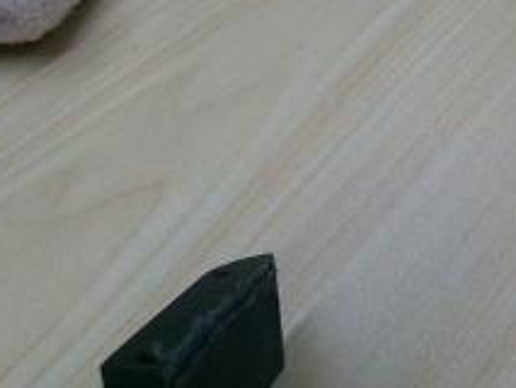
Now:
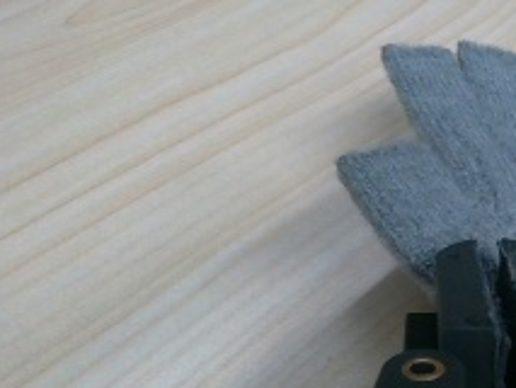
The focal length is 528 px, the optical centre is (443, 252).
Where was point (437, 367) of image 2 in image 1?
on the gripper
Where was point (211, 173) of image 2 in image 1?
out of view
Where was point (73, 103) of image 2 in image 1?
out of view
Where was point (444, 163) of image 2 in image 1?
out of view
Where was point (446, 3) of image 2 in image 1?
out of view
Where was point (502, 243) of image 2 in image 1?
out of view
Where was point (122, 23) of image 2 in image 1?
out of view
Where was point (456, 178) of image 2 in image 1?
out of view
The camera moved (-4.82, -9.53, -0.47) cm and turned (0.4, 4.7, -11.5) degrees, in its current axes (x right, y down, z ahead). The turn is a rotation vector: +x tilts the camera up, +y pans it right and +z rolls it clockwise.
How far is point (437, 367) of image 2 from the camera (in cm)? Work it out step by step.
Same point in image 1: it moves with the camera, so can't triangulate
Depth ≈ 7.3 cm
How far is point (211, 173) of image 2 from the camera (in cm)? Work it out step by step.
Same point in image 1: out of view, so can't triangulate
Depth ≈ 16.0 cm
